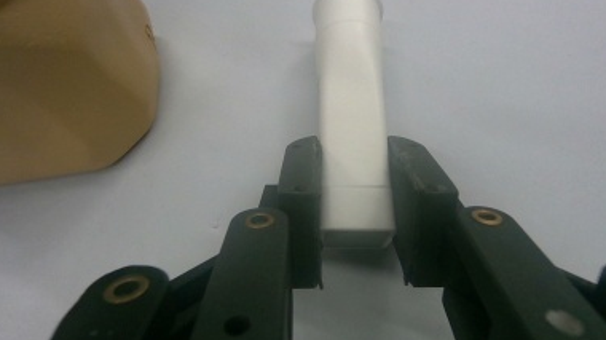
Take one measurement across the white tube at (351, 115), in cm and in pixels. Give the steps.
True span ≈ 1.6 cm
Edge pixels: (321, 116), (383, 114)
Span in the image = √((383 - 321)² + (116 - 114)²) = 62 px
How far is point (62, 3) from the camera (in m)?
0.08
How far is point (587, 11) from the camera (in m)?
0.15
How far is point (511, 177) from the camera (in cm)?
11.3
